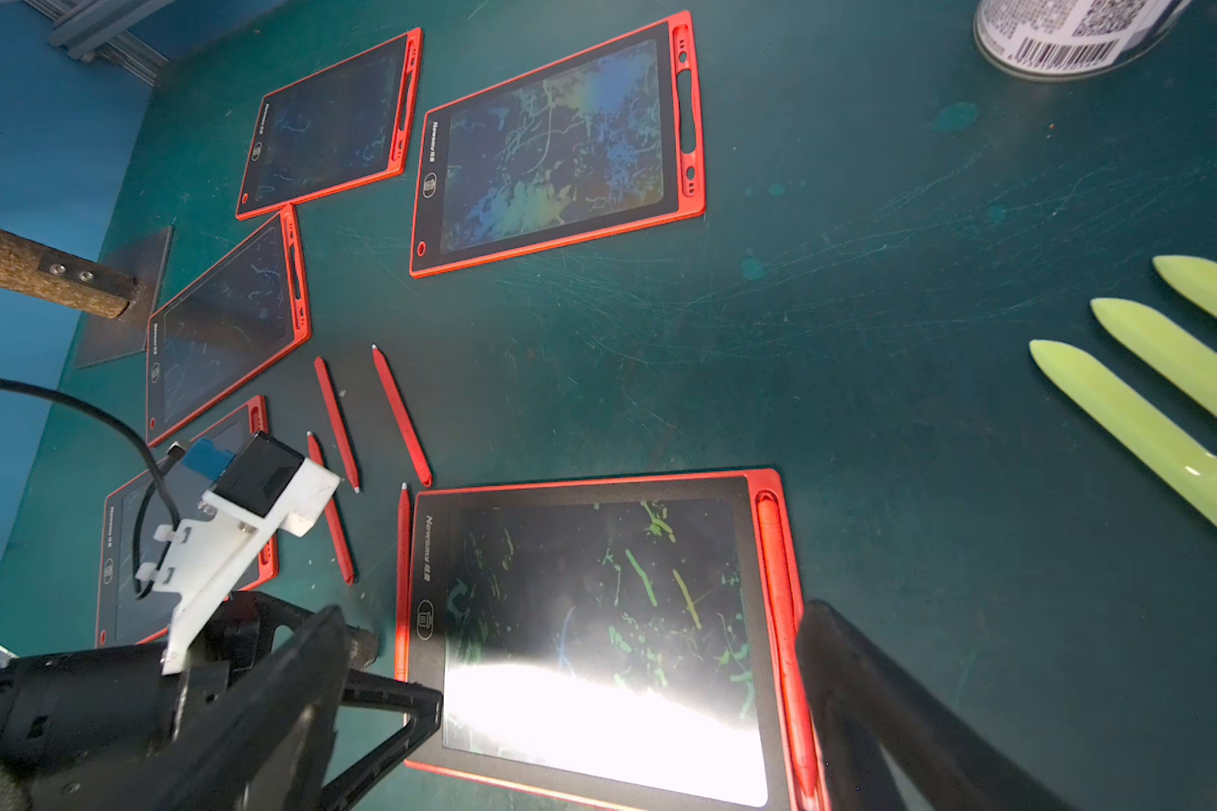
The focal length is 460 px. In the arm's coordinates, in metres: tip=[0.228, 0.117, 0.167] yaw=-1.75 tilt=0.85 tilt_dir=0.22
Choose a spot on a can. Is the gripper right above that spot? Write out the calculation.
Can: at (1070, 28)
Going straight down, the gripper lands at: (690, 574)
Offset right in the picture ≈ 0.184 m
Offset up in the picture ≈ 0.215 m
Picture right, in the arm's axes = (cos(yaw), sin(yaw)) = (cos(-1.75), sin(-1.75)) = (-0.178, -0.984)
Picture up, in the arm's axes = (-sin(yaw), cos(yaw)) = (0.984, -0.178)
Move = offset right · picture right + offset up · picture up = 0.184 · (-0.178, -0.984) + 0.215 · (0.984, -0.178) = (0.179, -0.219) m
Target = tip + move = (0.228, 0.117) + (0.179, -0.219) = (0.407, -0.102) m
Distance to move = √(0.179² + (-0.219)²) = 0.283 m
Lined up (within 0.02 m)? 0.283 ≥ 0.02, so no
